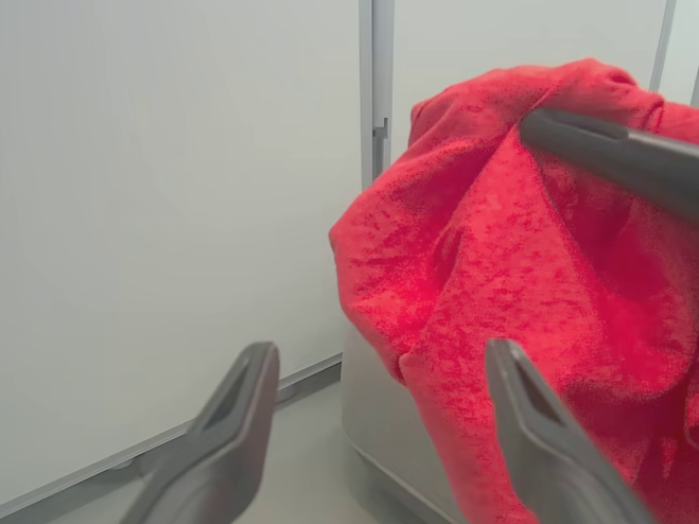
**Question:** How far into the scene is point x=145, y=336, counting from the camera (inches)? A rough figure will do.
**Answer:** 29 inches

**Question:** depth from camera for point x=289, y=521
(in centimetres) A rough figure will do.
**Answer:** 71 centimetres

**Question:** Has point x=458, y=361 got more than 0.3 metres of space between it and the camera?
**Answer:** no

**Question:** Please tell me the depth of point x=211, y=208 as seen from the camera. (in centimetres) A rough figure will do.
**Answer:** 74 centimetres

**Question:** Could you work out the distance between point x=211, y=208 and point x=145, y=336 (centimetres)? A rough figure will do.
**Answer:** 20 centimetres

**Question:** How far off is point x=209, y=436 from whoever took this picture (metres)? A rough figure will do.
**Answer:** 0.08 metres

